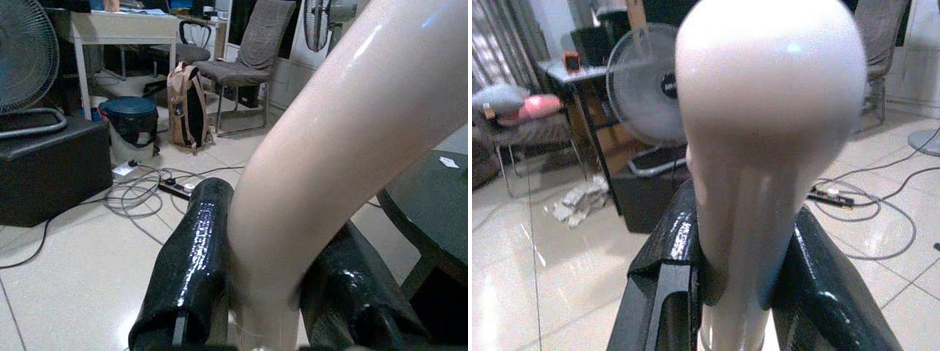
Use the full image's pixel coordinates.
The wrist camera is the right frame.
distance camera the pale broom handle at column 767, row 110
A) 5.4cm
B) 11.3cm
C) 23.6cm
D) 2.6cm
A
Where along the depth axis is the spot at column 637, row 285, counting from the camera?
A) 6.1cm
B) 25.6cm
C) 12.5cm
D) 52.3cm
A
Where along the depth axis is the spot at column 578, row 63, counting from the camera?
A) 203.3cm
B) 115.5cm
B
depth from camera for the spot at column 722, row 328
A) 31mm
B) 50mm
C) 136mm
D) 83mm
D
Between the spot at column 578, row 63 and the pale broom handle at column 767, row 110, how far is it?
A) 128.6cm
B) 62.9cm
A
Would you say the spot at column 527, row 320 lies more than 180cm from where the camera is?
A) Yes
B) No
B
